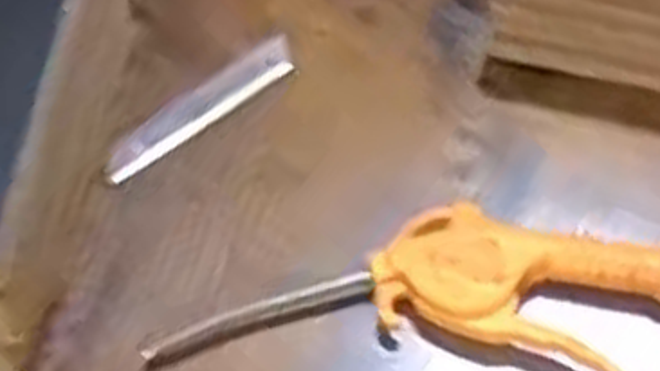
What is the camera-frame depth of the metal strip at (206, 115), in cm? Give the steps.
Edge pixels: (103, 173), (290, 47)
Physical span parallel to the image plane ≈ 10.1 cm
Span in pixels = √((290 - 103)² + (173 - 47)²) = 225 px
Focal length ≈ 1350 px
Depth = focal length · physical span / span in pixels = 1350 · 10.1 / 225 = 60.6 cm
